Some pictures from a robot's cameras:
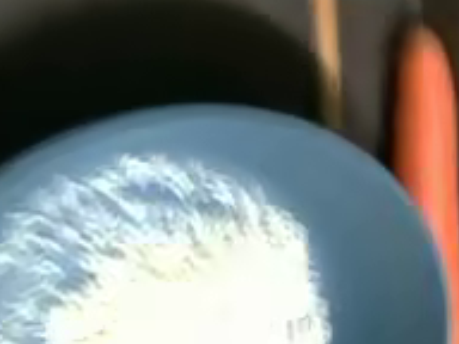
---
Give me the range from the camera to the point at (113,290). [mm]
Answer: 282
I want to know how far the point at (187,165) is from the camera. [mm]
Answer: 277
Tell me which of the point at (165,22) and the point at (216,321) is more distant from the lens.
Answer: point at (216,321)
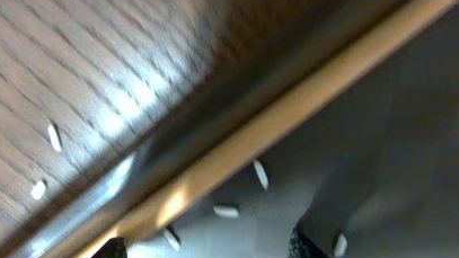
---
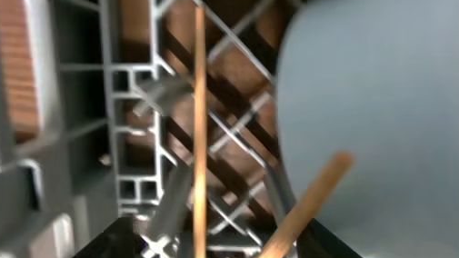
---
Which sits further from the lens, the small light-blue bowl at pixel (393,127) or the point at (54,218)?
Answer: point at (54,218)
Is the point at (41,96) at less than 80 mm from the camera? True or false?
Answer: False
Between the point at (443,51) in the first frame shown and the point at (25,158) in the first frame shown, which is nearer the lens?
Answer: point at (25,158) in the first frame shown
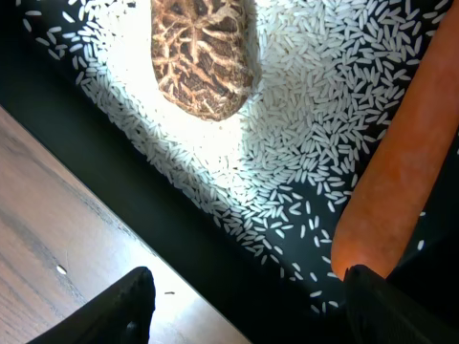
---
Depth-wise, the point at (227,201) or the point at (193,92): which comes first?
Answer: point at (193,92)
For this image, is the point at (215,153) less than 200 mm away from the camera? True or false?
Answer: True
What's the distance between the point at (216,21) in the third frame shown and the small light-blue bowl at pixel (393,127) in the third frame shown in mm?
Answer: 112
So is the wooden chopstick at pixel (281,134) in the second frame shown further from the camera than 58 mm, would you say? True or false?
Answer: True
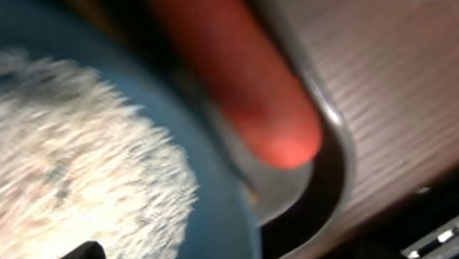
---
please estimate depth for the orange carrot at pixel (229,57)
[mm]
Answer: 112
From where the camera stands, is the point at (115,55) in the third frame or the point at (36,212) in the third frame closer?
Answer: point at (36,212) in the third frame
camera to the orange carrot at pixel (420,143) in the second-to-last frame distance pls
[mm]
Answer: 121
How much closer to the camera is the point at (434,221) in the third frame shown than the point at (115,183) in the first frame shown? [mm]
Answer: 182
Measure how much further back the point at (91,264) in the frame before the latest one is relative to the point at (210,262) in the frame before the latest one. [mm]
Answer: 37
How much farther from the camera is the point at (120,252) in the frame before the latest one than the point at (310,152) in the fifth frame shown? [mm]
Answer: 55
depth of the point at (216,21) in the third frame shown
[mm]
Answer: 161
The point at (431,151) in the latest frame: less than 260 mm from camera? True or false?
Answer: True
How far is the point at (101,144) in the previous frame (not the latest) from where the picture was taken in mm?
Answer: 150
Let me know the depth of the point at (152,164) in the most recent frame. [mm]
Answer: 153
